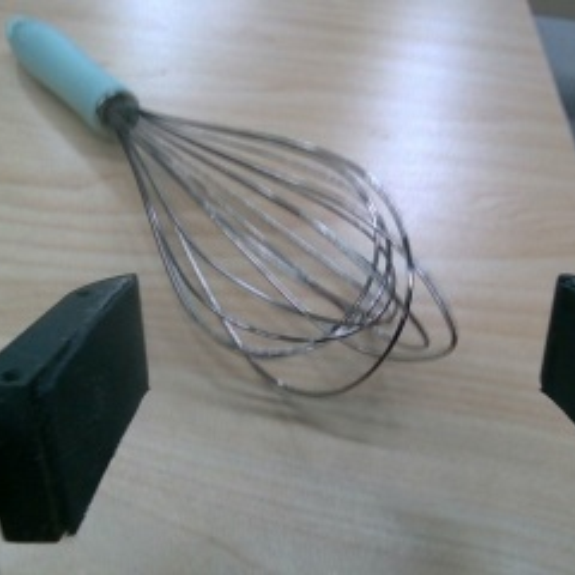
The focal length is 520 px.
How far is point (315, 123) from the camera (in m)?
0.250
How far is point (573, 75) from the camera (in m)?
1.812
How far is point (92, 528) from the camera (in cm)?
12.0
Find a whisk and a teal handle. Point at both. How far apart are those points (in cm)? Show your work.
Whisk: at (293, 269), depth ~ 17.8 cm
Teal handle: at (49, 53), depth ~ 23.6 cm
Offset in the image plane ~ 15.2 cm
Depth offset = 23.6 - 17.8 = 5.8 cm
Total distance = sqrt(offset in the image plane**2 + depth offset**2) = sqrt(15.2**2 + 5.8**2) = 16.3 cm
